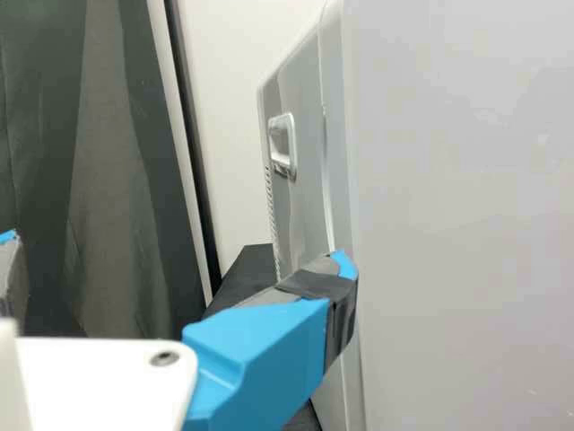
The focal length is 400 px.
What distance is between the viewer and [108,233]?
756mm

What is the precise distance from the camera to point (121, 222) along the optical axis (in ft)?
2.479

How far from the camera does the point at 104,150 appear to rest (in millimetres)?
727

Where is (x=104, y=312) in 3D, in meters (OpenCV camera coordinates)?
(-0.349, 0.184, 0.785)

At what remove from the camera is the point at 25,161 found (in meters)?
0.715

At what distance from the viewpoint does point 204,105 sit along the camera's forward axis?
0.801 metres

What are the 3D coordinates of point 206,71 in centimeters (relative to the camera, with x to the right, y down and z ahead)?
(-15.3, -28.5, 79.1)

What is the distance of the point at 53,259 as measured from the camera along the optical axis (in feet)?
2.472

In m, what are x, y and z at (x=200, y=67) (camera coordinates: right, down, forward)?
(-0.165, -0.291, 0.789)

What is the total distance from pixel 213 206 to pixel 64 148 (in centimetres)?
28.7

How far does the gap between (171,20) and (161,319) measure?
57.3 cm

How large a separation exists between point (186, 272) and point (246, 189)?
208 millimetres

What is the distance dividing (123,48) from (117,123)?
0.127 m

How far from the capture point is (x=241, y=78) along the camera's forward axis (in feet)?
2.622

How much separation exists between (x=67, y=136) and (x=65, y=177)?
0.236 ft

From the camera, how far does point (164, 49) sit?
2.523 ft

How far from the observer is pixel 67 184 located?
2.395ft

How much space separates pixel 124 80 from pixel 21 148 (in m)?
0.215
